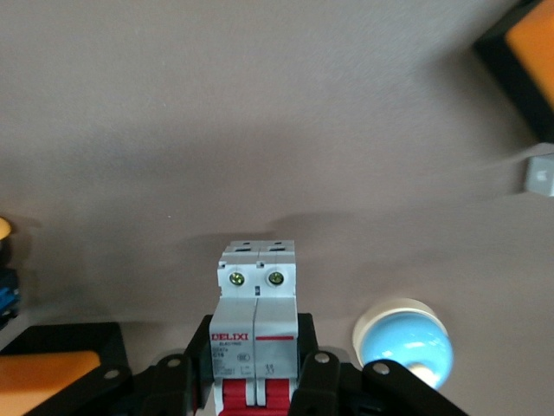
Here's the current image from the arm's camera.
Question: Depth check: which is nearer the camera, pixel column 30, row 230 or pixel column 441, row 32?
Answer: pixel column 441, row 32

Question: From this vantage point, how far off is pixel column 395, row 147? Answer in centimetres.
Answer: 20.8 cm

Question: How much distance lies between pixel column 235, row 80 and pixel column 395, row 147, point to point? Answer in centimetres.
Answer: 10.5 cm

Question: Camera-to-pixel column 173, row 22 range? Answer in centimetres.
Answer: 18.9 cm

